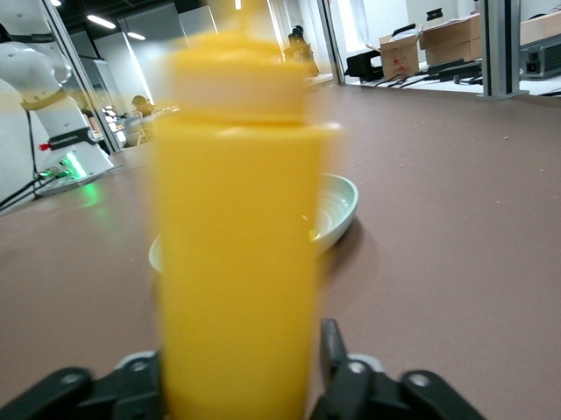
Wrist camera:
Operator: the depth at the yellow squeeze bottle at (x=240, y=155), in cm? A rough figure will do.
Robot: 9
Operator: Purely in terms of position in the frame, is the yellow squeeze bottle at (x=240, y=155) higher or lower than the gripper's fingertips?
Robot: higher
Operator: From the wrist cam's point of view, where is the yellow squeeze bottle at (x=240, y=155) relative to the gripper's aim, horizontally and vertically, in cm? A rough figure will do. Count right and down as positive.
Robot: (0, -8)
